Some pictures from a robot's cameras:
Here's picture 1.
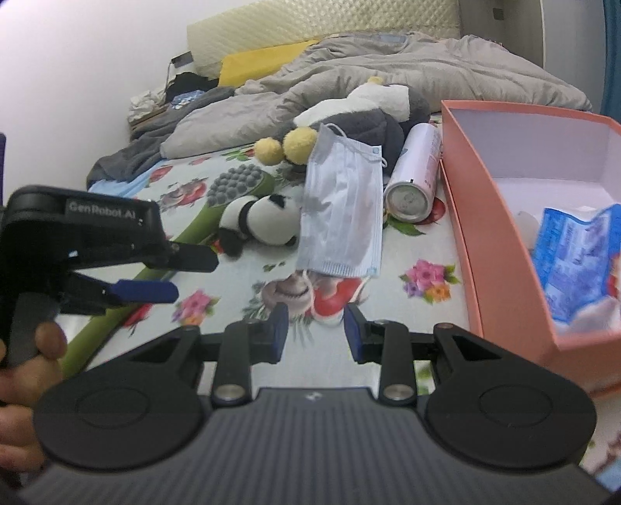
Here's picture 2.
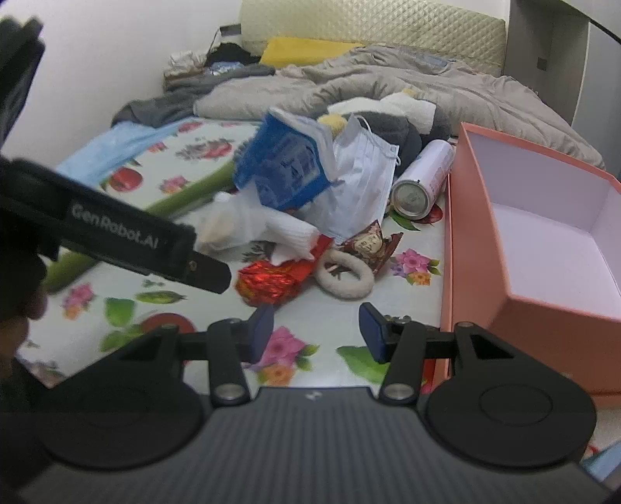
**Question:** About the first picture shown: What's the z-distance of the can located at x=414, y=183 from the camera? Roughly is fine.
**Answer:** 12 in.

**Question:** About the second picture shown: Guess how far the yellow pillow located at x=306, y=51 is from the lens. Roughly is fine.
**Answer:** 58 in.

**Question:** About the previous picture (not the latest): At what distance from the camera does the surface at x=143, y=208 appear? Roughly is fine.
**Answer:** 5 in.

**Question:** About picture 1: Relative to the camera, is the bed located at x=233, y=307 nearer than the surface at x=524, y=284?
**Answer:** No.

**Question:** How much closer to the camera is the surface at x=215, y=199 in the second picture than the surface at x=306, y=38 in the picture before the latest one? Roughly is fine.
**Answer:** 44 in.

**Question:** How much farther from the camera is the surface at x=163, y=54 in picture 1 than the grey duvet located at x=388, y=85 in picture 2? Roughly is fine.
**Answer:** 37 in.

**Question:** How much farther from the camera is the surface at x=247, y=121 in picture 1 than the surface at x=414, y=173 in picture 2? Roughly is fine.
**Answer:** 11 in.

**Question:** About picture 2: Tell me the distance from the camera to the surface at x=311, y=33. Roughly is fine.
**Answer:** 61 in.

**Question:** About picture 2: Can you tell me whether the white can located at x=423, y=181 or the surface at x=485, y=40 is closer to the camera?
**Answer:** The white can located at x=423, y=181.

